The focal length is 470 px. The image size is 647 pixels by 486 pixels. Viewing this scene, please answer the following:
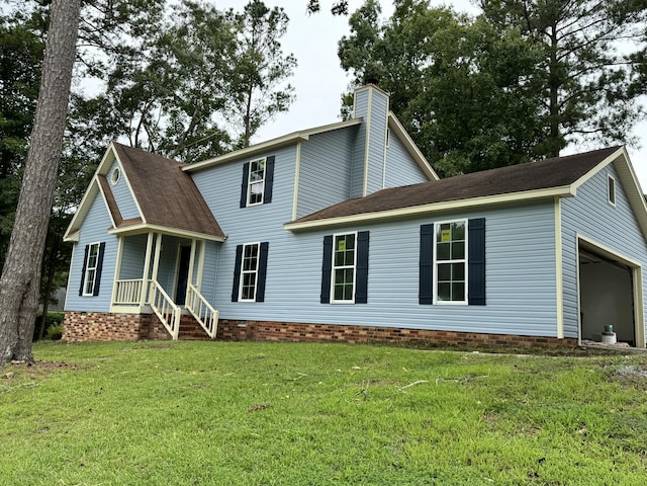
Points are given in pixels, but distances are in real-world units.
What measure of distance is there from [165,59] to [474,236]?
2129cm

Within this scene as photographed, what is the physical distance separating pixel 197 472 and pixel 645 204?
13.4 meters

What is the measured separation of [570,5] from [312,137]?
57.1 ft

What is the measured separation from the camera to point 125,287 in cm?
1363

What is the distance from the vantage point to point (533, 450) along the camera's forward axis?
10.7 ft

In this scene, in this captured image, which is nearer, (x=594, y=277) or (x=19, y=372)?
(x=19, y=372)

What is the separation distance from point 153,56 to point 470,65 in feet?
52.6

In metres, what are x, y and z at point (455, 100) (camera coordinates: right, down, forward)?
(6.30, -6.78, 22.47)

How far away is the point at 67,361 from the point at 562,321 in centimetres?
849

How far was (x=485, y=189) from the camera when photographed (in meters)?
9.39

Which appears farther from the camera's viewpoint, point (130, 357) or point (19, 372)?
point (130, 357)

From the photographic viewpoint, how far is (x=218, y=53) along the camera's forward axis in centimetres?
2638

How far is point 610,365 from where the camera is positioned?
5527 mm

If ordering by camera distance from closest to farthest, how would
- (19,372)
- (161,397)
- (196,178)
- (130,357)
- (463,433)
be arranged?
(463,433)
(161,397)
(19,372)
(130,357)
(196,178)

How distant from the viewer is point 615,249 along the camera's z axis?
11.2m

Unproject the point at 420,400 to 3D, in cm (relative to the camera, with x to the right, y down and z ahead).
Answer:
(90, 147, 440)

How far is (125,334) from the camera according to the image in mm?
13039

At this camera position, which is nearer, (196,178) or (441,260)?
(441,260)

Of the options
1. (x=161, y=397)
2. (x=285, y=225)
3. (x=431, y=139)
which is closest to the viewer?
(x=161, y=397)

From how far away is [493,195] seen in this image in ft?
28.6

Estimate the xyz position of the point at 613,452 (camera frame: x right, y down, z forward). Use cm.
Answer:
(197, 142, 321)

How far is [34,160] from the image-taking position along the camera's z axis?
7926mm

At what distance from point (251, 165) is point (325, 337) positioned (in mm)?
5755
